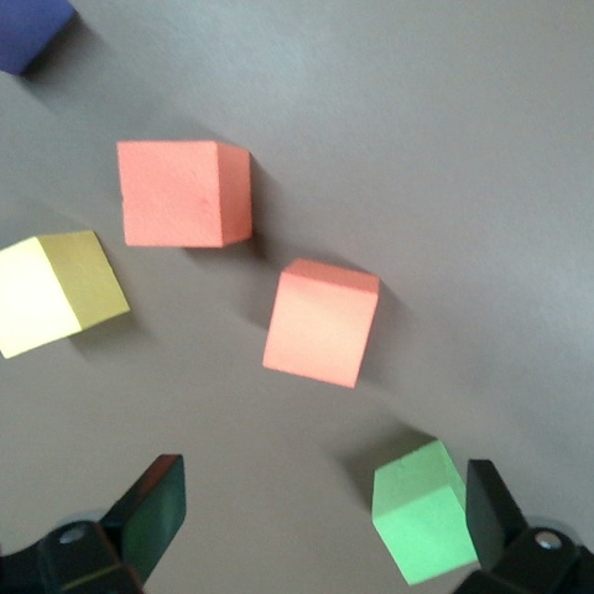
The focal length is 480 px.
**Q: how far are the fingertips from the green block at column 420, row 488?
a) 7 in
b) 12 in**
a)

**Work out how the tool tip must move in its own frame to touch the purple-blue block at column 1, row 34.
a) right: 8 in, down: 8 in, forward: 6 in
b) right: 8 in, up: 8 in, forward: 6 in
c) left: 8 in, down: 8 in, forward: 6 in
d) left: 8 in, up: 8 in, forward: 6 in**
d)

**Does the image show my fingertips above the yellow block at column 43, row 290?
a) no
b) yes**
a)

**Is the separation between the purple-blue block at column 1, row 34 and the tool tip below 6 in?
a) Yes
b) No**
b)

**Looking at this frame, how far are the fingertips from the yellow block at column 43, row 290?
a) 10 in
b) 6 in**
a)

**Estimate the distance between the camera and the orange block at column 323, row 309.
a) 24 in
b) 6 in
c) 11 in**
c)

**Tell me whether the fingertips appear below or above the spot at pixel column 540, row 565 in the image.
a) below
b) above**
b)

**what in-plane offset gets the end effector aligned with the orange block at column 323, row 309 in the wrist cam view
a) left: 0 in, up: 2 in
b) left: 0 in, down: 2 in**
a)

